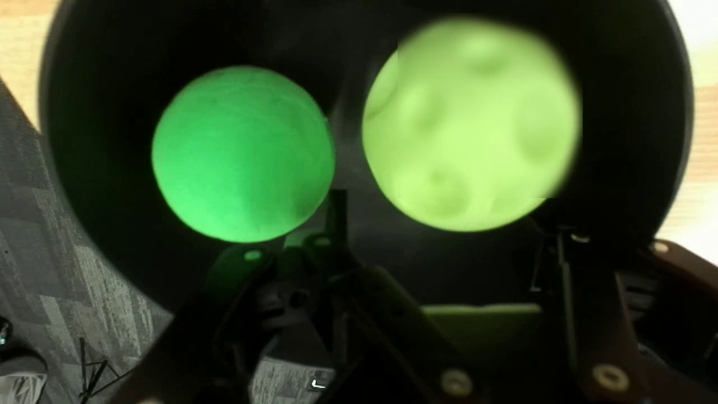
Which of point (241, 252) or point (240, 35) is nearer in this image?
point (241, 252)

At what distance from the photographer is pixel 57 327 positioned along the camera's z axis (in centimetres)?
191.3

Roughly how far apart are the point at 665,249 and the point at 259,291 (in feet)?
0.373

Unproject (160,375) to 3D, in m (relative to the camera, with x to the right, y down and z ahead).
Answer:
(-0.037, 0.032, 0.076)

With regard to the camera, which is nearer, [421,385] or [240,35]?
[421,385]

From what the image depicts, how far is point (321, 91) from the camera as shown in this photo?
0.164 metres

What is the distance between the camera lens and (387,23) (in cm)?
14.6

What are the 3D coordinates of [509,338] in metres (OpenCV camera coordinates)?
(0.032, 0.029, 0.088)

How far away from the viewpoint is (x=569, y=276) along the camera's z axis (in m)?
0.097

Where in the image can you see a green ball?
[244,154]

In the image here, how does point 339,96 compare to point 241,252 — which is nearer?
point 241,252

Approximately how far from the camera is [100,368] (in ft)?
6.791

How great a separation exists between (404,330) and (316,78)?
112 mm

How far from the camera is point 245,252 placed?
117mm

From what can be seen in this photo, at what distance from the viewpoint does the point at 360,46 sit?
0.152 metres

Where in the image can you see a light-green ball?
(470,123)

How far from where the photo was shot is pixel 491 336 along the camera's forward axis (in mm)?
88

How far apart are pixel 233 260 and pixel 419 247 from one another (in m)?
0.109

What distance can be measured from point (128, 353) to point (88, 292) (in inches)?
18.65
